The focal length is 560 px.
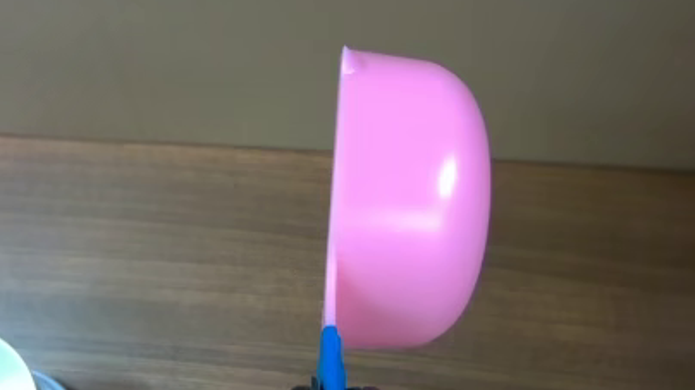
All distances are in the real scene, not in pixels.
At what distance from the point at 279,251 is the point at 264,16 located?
21.1cm

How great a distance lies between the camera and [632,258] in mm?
528

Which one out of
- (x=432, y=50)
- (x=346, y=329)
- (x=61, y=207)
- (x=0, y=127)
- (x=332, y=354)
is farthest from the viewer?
(x=0, y=127)

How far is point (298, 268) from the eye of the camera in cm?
51.6

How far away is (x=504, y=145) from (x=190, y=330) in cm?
35.3

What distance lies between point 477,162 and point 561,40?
39.0cm

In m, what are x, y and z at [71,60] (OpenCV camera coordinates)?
(-0.251, -0.122, 0.503)

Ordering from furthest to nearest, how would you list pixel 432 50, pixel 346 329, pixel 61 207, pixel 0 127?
pixel 0 127, pixel 61 207, pixel 432 50, pixel 346 329

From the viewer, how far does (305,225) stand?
0.543 m

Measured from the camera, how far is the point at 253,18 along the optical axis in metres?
0.453

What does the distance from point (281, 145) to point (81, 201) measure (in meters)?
0.209

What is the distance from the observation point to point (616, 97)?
0.504 meters

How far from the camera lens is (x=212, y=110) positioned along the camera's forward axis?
551 mm

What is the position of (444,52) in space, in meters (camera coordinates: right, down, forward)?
(0.081, -0.120, 0.473)

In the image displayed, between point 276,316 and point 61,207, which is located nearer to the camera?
point 276,316

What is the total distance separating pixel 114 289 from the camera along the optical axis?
1.645 ft

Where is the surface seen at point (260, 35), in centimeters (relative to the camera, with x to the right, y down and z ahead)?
(-7.3, -13.3, 46.8)

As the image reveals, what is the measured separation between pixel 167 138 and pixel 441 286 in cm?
52.6

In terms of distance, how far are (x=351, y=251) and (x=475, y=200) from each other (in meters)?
0.027

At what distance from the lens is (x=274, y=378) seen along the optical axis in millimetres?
459

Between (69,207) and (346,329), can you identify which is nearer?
(346,329)

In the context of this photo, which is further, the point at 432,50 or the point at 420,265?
the point at 432,50

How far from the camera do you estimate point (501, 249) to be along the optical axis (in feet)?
1.743
